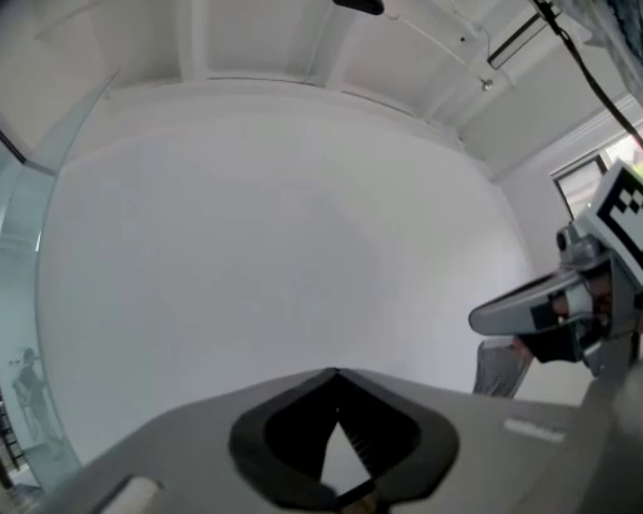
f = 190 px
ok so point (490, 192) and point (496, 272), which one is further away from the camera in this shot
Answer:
point (490, 192)
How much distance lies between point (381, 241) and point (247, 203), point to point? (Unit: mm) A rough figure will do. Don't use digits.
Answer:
seven hundred seventeen millimetres
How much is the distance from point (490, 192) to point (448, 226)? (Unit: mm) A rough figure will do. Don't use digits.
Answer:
one thousand five hundred twenty-five millimetres
